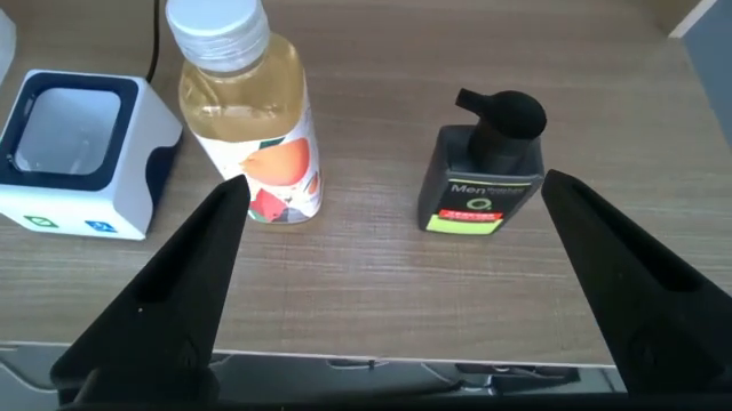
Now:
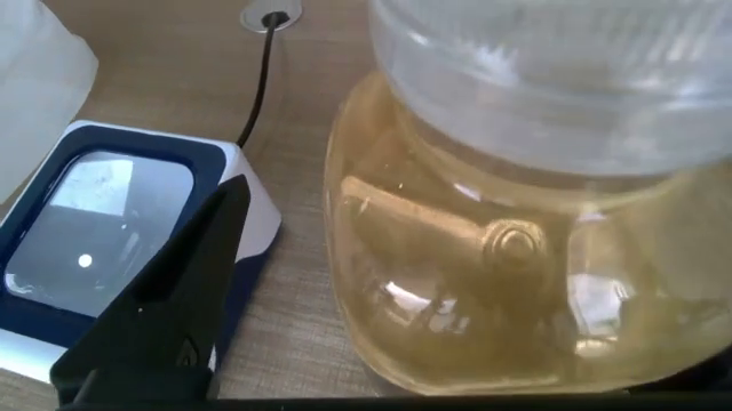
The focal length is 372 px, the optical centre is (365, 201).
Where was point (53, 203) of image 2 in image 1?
[29, 127]
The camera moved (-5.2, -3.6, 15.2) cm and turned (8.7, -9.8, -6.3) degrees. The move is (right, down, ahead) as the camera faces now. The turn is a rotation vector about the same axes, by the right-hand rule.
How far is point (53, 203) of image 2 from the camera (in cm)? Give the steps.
Match in image 1: (29, 127)
Lens distortion: small
Without the rotation = (29, 127) rotated by (-8.7, 9.8, 6.3) degrees = (141, 162)
Shift in x = 141 - 53 = 88 px
Pixels from centre = 141 - 365 = -224 px
Depth = (focal length * move right - pixels from centre * move ahead) / shift = (372 * (-5.2) - (-224) * 15.2) / 88 = (-1934.4 - (-3404.8)) / 88 = 1470.4 / 88 = 16.7 cm
